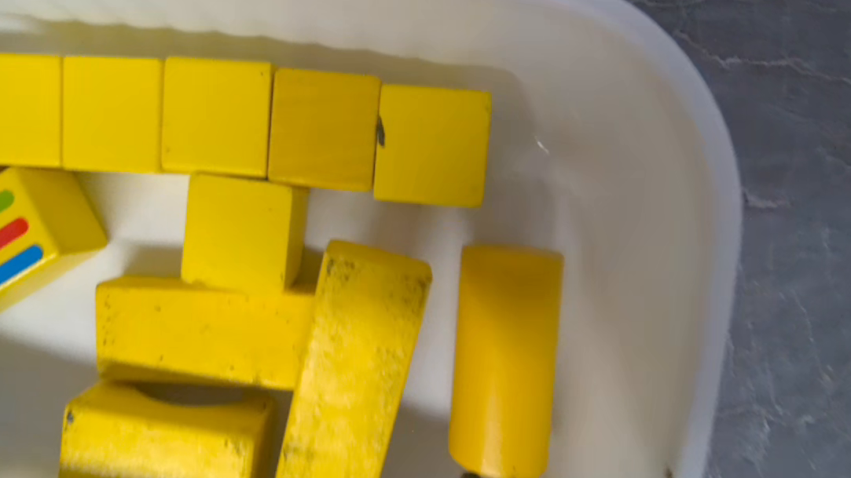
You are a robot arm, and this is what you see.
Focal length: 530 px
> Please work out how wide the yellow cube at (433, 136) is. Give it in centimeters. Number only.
3.0
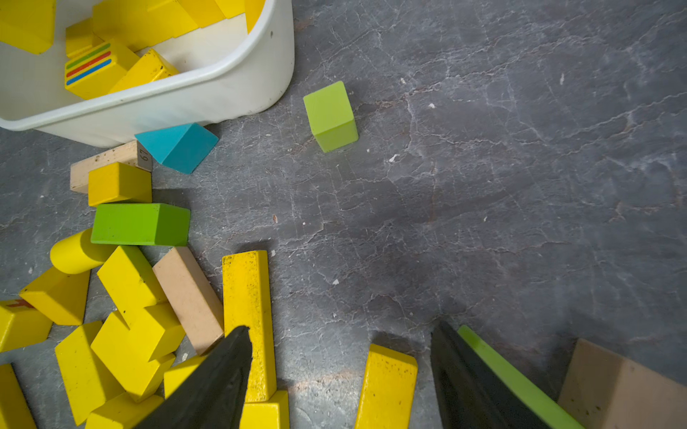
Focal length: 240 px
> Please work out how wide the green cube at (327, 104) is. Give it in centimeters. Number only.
3.0
